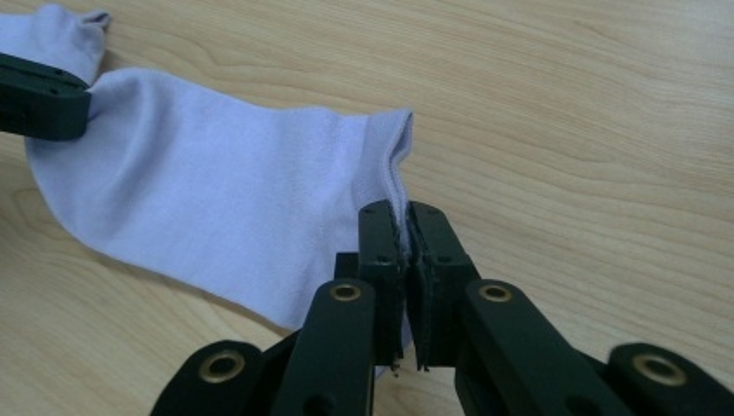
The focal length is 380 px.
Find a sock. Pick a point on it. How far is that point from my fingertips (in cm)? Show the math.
Where the fingertips would meet: pixel (396, 229), depth ~ 11.2 cm
Sock: pixel (212, 186), depth ~ 15.9 cm
Forward = object depth - fingertip depth = 15.9 - 11.2 = 4.7 cm
Right of the fingertips ~ -7.4 cm
Down from the fingertips ~ -1.6 cm
Straight-line distance = sqrt(forward**2 + right**2 + down**2) = sqrt(4.7**2 + (-7.4)**2 + (-1.6)**2) = 8.9 cm
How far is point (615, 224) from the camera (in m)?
0.16
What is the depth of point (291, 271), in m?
0.13
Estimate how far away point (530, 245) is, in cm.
15.5
